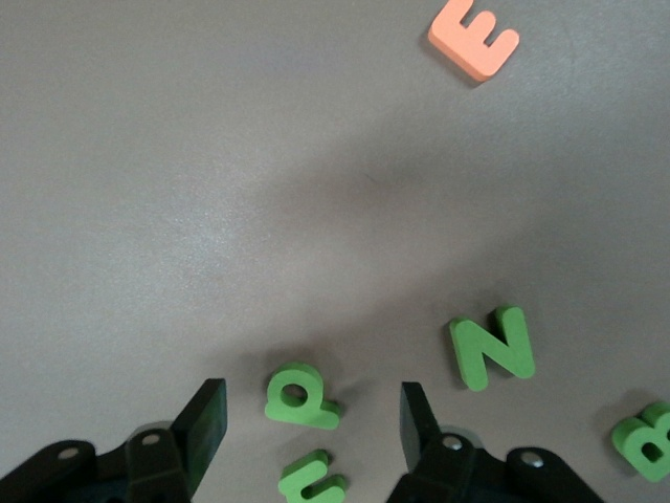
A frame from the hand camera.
How far do I shift left or right to line up with the green foam letter near (473,343)? (in cm)
right 6.7
Find how much the small green letter near (310,411) is above or below the end effector axis, per the wrist camera. (in cm)
down 0.5
Does the TCP fall short of the small green letter near (310,411) after 2.1 cm along its heading?
no
